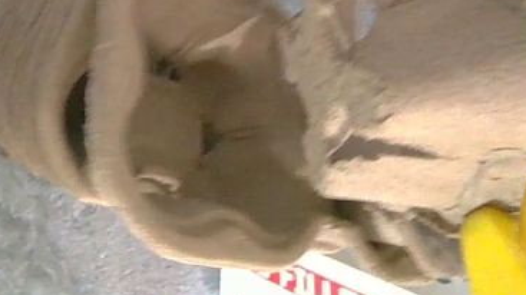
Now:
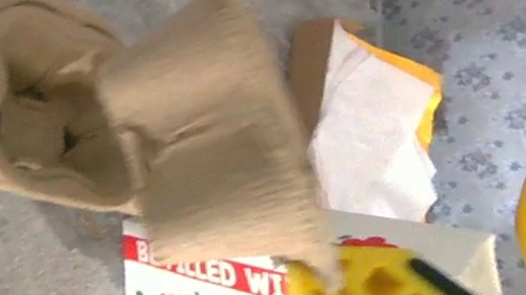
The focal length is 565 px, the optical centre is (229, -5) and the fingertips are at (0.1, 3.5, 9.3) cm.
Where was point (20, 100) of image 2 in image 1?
[149, 80]
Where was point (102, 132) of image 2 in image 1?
[256, 133]
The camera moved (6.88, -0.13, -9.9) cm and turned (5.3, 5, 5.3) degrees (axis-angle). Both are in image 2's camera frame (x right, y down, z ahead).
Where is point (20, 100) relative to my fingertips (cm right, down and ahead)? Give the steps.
Same point in image 1: (149, 80)
Lens distortion: small
Corrected for the turn = (149, 80) rotated by (-5.3, -5, -5.3) degrees = (107, 146)
Parallax in x = 107 - 20 = 87 px
Pixels from centre = 107 - 229 = -122 px
Depth = (focal length * move right - pixels from centre * move ahead) / parallax = (565 * 6.88 - (-122) * (-9.9)) / 87 = (3887.2 - 1207.8) / 87 = 2679.4 / 87 = 30.8 cm
Right of the camera = (x - centre x) * depth / focal length = (20 - 229) * 30.8 / 565 = -11.4 cm
Down from the camera = (y - centre y) * depth / focal length = (100 - (-5)) * 30.8 / 565 = 5.7 cm
From the fingertips = (right, down, depth) - fingertips = (-11.4, 5.7, 30.8) - (0.1, 3.5, 9.3) = (-11.5, 2.2, 21.5) cm
Would closing now pinch that exact spot? no
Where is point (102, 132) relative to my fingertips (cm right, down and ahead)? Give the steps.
Same point in image 1: (256, 133)
Lens distortion: small
Corrected for the turn = (256, 133) rotated by (-5.3, -5, -5.3) degrees = (222, 189)
Parallax in x = 222 - 102 = 120 px
Pixels from centre = 222 - 229 = -7 px
Depth = (focal length * move right - pixels from centre * move ahead) / parallax = (565 * 6.88 - (-7) * (-9.9)) / 120 = (3887.2 - 69.3) / 120 = 3817.9 / 120 = 31.8 cm
Right of the camera = (x - centre x) * depth / focal length = (102 - 229) * 31.8 / 565 = -7.1 cm
Down from the camera = (y - centre y) * depth / focal length = (132 - (-5)) * 31.8 / 565 = 7.7 cm
From the fingertips = (right, down, depth) - fingertips = (-7.1, 7.7, 31.8) - (0.1, 3.5, 9.3) = (-7.2, 4.2, 22.5) cm
Would closing now pinch that exact spot? no
